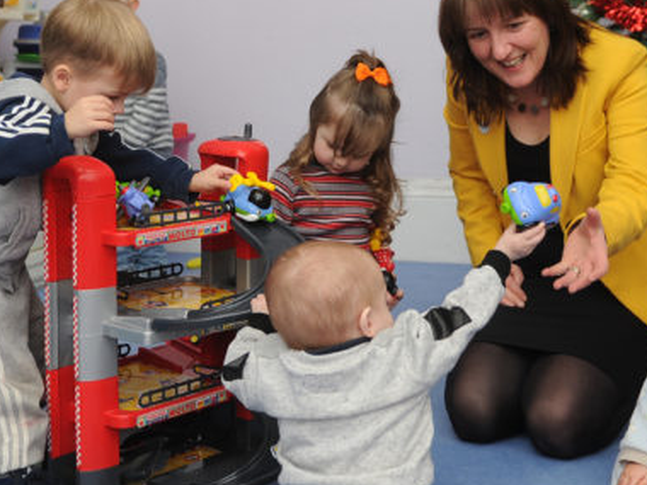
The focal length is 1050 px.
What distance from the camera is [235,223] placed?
174cm

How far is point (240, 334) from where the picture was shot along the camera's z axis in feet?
5.11

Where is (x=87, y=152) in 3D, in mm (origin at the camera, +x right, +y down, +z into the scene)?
(-408, -156, 1841)

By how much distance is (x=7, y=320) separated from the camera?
5.66 ft

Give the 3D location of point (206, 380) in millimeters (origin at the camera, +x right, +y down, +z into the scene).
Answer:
(-196, 232, 1777)

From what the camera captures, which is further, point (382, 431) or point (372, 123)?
point (372, 123)

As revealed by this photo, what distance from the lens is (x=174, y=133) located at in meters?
3.48

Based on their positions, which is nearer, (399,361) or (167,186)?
(399,361)

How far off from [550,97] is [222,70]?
188 cm

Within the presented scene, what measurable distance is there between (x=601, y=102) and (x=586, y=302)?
408 millimetres

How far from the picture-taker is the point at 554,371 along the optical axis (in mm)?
1989

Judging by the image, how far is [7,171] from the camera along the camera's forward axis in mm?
1585

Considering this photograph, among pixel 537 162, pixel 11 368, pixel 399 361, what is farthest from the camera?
pixel 537 162

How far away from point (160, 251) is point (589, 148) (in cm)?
156

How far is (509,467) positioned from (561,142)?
62cm

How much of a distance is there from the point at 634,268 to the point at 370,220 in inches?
22.0

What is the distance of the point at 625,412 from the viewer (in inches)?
80.5

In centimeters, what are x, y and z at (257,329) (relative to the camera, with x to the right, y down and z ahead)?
(-10, 13, 158)

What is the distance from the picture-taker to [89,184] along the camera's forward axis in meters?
1.61

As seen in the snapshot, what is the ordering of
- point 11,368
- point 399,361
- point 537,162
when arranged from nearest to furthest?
point 399,361 < point 11,368 < point 537,162

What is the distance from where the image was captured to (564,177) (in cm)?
201

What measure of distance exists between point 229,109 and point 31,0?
80 centimetres
